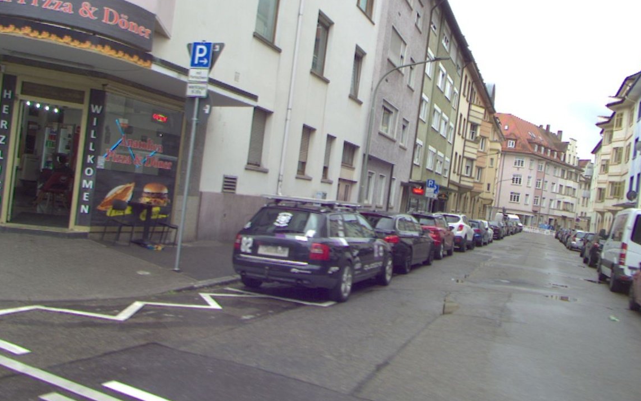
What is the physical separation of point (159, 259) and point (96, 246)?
3.55 ft

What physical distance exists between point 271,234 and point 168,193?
402 centimetres

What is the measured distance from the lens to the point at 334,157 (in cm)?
2059

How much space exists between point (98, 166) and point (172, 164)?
1.99 meters

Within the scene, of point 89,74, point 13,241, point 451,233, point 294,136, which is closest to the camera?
point 13,241

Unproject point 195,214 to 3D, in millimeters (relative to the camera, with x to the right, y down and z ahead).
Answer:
(-2852, 303, 12680)

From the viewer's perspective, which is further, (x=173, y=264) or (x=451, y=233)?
(x=451, y=233)

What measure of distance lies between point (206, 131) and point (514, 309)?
7.42 m

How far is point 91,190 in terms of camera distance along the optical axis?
393 inches

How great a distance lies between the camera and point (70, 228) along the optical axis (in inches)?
388

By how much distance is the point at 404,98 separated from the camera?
2794 cm

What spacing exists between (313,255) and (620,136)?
5386cm

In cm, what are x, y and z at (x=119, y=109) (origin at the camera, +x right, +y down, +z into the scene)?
(-501, -218, 1382)

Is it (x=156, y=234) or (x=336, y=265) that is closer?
(x=336, y=265)

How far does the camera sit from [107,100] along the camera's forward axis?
37.3 ft

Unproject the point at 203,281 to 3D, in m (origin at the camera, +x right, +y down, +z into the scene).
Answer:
(-1.89, 1.26, 8.96)

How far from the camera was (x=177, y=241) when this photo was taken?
39.6 ft

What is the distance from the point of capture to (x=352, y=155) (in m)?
23.3

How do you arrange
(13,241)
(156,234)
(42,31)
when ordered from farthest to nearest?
(156,234)
(13,241)
(42,31)

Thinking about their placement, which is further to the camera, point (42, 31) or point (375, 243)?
point (375, 243)

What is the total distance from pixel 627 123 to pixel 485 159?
13906mm

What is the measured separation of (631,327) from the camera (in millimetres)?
9965

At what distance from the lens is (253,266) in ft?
27.7
